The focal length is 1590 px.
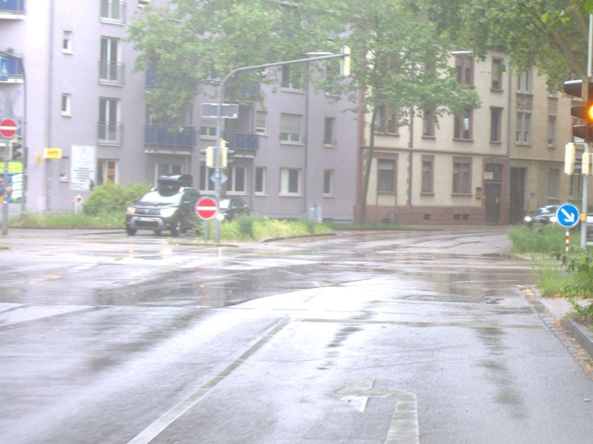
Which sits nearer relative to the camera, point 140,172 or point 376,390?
point 376,390

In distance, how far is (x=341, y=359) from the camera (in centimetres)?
1489

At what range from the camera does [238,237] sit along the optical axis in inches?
1988

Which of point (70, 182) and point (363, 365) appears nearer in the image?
point (363, 365)

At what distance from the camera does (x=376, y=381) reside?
13.4 meters

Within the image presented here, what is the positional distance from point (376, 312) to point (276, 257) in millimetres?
25399

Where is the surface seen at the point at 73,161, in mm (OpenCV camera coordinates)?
(-9793, -2628, 70194)

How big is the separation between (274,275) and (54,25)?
1078 inches

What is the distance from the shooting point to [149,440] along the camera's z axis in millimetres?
9909

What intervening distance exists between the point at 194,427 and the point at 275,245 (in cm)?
3478

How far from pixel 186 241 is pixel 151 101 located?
29446mm

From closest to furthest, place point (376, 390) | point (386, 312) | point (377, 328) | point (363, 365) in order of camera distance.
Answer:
point (376, 390)
point (363, 365)
point (377, 328)
point (386, 312)

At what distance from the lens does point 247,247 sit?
149ft

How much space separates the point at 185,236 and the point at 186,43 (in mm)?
27251

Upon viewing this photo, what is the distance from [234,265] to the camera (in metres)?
45.5

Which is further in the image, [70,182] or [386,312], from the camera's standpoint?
[70,182]

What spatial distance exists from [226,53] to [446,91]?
14.7m

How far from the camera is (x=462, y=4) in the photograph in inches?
2070

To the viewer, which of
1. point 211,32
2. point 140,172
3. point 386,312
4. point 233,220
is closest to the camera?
point 386,312

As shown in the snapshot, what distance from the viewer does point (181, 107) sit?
3049 inches

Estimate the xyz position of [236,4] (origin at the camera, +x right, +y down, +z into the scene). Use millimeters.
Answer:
(-2614, -9346, 68783)

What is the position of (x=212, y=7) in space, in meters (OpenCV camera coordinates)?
(-3.62, -9.16, 68.21)

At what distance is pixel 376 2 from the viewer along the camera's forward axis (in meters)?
78.8
